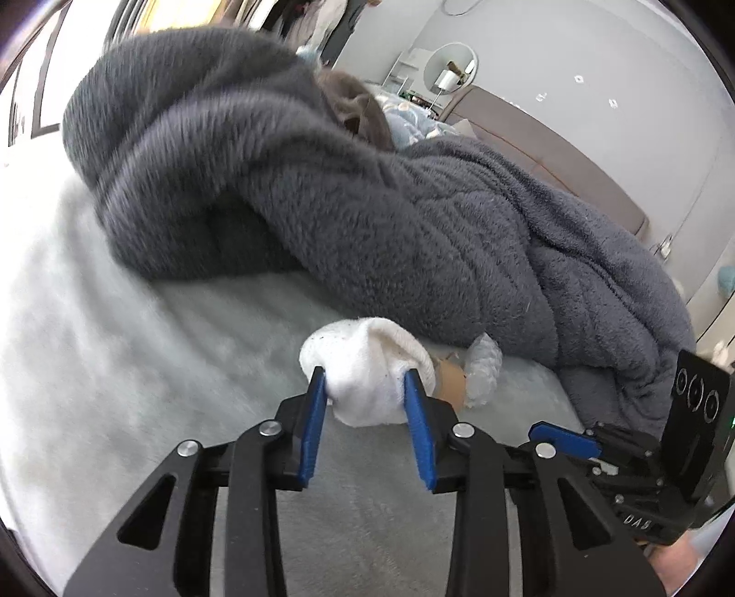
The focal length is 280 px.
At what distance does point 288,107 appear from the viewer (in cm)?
11.3

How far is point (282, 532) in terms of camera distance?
85mm

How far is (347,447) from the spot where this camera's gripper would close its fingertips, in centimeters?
4.0

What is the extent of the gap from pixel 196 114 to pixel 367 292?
14.2 centimetres

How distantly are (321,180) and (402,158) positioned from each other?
0.614 ft

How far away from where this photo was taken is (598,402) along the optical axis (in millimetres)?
243

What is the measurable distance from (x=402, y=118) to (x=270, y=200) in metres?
0.70

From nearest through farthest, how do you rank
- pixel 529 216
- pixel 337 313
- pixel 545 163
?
pixel 337 313
pixel 529 216
pixel 545 163

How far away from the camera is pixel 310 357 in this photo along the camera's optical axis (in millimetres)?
130

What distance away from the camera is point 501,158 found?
1.182ft

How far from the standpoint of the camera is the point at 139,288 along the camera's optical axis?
0.427 ft

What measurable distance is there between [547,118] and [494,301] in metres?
2.01

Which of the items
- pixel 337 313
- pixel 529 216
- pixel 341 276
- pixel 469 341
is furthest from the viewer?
pixel 529 216

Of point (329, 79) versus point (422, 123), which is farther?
point (422, 123)

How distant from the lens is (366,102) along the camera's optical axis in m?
0.35

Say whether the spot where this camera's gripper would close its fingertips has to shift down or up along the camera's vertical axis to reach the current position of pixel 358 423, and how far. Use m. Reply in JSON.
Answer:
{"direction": "down", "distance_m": 0.021}

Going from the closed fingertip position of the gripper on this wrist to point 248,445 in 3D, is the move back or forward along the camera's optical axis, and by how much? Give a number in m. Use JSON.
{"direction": "back", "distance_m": 0.063}

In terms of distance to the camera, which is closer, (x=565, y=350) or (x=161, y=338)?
(x=161, y=338)

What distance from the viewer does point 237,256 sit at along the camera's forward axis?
0.17 m

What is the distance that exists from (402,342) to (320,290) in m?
0.11

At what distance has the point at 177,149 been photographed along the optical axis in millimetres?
93

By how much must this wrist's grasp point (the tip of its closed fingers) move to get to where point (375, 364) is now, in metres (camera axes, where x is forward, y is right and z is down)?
(-0.017, 0.004, -0.010)

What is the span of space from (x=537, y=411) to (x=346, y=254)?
0.24 meters

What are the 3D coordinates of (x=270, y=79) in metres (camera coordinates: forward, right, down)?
(0.152, -0.071, -0.168)

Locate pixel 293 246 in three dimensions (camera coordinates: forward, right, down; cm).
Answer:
(15.3, -4.0, -3.3)

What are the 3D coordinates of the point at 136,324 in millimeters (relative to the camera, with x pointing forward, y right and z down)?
(115, -124, 11)

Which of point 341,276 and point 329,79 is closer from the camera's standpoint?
point 341,276
